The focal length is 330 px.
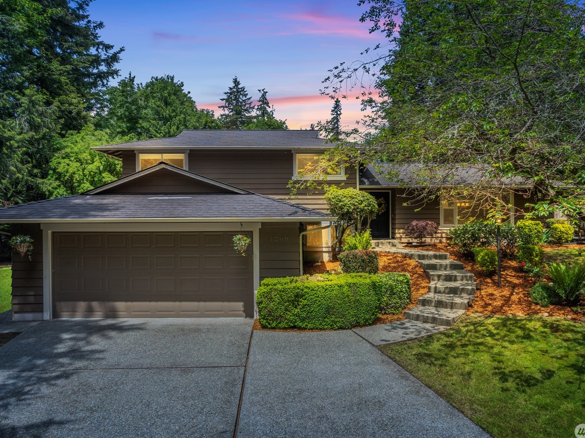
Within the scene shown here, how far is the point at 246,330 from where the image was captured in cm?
760

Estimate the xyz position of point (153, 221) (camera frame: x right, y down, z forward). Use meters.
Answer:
(-3.31, 0.07, 8.20)

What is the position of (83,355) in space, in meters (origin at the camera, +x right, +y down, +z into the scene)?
(-3.84, 2.52, 6.35)

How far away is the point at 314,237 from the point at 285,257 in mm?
4615

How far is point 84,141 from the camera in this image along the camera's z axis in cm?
1972

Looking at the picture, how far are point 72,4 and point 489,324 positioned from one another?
4008 cm

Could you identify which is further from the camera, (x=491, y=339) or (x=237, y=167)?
(x=237, y=167)

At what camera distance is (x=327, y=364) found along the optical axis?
5637 millimetres

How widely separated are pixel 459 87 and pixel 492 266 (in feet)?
17.1

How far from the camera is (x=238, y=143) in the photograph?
1363cm

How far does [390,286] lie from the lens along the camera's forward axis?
26.8 ft

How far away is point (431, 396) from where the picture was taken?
449cm

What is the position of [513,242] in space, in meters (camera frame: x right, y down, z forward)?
(7.12, 0.77, 10.41)

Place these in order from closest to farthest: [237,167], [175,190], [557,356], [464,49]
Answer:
[557,356] → [464,49] → [175,190] → [237,167]

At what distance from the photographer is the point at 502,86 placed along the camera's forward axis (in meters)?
6.75

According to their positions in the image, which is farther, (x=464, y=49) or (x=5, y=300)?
(x=5, y=300)

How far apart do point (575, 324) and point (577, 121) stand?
3880 mm

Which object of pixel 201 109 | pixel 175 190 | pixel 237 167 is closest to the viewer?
pixel 175 190

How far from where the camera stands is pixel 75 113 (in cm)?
2513

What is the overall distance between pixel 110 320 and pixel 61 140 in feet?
54.3

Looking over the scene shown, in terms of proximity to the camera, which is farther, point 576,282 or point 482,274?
point 482,274

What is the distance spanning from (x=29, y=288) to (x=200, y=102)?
35332 millimetres

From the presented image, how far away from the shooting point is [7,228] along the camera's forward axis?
63.8ft
